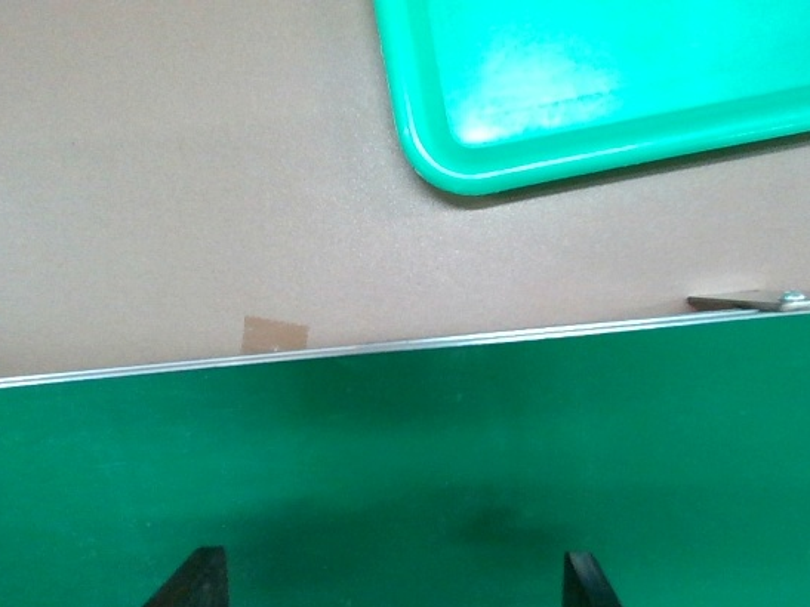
Input: The green tray at pixel (517, 92): nearer than 9 centimetres to the end effector's fingertips? Return JSON.
Output: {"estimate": false}
